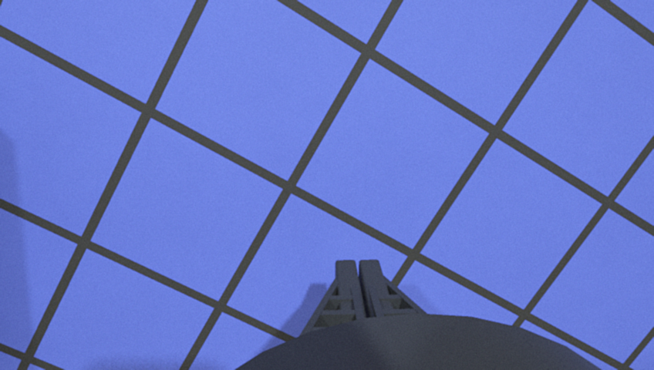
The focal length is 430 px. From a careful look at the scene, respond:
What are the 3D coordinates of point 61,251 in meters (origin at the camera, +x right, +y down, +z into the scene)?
(-0.080, 0.020, 0.128)

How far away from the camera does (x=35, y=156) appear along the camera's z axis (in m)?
0.121

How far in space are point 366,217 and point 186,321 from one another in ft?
0.219

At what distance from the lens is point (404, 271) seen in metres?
0.137

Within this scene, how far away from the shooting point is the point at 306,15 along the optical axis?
116 millimetres

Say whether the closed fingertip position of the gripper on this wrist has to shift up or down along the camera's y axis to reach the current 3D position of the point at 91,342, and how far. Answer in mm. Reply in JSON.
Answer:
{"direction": "down", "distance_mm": 25}

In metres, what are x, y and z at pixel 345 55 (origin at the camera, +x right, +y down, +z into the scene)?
(0.005, -0.036, 0.119)

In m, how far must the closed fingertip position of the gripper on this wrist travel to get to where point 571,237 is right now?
0.074

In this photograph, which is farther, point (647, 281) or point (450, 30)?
point (647, 281)

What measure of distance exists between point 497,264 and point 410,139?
2.01 inches

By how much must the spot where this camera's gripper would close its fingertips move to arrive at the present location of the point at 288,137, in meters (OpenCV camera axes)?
(-0.019, -0.039, 0.007)

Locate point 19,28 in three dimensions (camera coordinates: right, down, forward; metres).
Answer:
(-0.081, -0.041, 0.112)

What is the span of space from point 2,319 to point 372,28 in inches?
5.61

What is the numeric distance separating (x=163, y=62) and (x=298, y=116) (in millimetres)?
39

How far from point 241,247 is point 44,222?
0.058 metres

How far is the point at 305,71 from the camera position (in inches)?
4.70

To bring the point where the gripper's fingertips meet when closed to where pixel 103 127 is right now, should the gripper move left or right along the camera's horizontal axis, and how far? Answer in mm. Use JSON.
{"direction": "left", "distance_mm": 71}

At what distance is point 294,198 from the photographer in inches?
5.05

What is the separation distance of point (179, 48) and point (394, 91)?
0.061 meters

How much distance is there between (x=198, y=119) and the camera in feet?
0.397

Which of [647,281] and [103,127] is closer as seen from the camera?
[103,127]

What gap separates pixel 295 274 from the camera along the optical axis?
13.5 cm

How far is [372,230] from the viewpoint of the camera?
0.132m

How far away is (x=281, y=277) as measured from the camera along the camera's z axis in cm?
13.4
